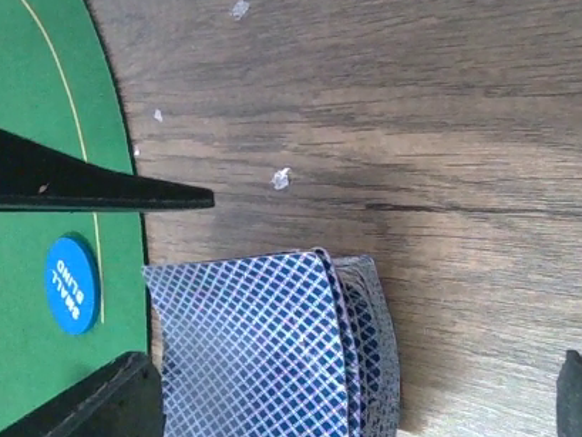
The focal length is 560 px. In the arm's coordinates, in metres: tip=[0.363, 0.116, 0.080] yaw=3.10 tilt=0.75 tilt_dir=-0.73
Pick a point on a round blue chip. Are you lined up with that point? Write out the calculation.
Round blue chip: at (71, 272)
Where the gripper would land, going straight down: (506, 317)
Error right in the image ≈ -0.221 m
Error up in the image ≈ -0.006 m, after correcting for the viewing angle (in raw pixels, the point is above the landing spot)
Image right, in the arm's axes = (cos(yaw), sin(yaw)) = (cos(3.10), sin(3.10)) = (-0.999, 0.042)
Image up, in the arm's axes = (-sin(yaw), cos(yaw)) = (-0.042, -0.999)
Move = error right × image right + error up × image up = -0.221 × (-0.999, 0.042) + (-0.006) × (-0.042, -0.999) = (0.221, -0.003) m
New position = tip + move = (0.363, 0.116) + (0.221, -0.003) = (0.584, 0.113) m
Distance to move = √(0.221² + (-0.003)²) = 0.221 m
Lined up (within 0.02 m)? 0.221 ≥ 0.02, so no
